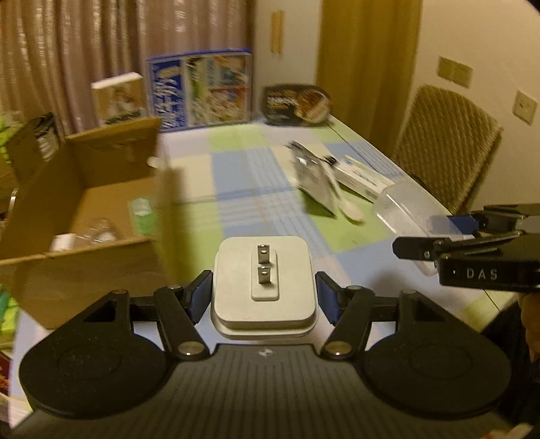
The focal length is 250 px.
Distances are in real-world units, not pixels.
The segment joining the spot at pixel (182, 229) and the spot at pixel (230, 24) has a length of 1428 millimetres.
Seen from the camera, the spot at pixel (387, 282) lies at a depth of 313 millimetres.
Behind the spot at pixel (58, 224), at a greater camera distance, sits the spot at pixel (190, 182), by 161 millimetres.
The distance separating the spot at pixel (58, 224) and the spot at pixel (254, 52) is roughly 1453 millimetres.
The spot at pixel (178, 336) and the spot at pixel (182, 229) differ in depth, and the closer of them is the spot at pixel (178, 336).
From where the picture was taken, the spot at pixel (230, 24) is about 1200 millimetres away.
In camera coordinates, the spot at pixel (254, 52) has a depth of 1327 millimetres.
